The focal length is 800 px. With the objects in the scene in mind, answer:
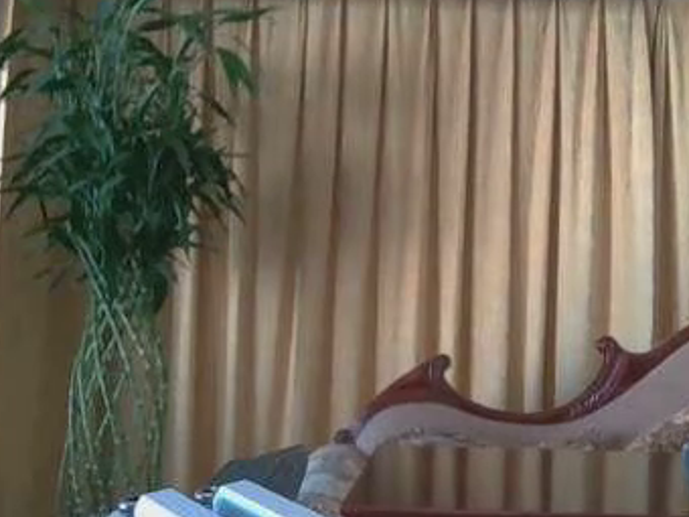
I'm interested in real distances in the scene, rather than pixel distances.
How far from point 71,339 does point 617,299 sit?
219.5 cm

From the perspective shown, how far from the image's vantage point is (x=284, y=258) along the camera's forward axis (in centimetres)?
330.1

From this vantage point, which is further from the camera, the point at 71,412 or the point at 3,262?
the point at 3,262

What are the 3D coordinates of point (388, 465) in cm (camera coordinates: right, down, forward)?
(7.2, 33.9, 130.6)

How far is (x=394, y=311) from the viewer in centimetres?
322.9

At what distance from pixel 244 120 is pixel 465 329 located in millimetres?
1231

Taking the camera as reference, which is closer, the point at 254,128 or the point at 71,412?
the point at 71,412

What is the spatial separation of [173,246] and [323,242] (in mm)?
784

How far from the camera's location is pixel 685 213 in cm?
308.3

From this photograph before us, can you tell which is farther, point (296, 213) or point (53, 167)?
point (296, 213)

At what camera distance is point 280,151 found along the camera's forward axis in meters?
3.322

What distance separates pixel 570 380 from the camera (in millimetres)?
3087

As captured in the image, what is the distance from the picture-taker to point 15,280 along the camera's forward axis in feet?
11.134

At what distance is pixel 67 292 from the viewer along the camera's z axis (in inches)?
134.60

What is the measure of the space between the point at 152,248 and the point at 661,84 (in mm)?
2083

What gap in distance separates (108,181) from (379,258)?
3.742ft

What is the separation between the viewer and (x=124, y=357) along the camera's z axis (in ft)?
8.482

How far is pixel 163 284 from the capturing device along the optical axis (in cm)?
283.0

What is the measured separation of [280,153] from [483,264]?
0.939 metres

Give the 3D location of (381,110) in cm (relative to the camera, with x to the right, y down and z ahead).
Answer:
(15.7, -60.3, 327.7)

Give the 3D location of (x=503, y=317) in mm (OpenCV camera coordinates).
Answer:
(638, 235, 3151)
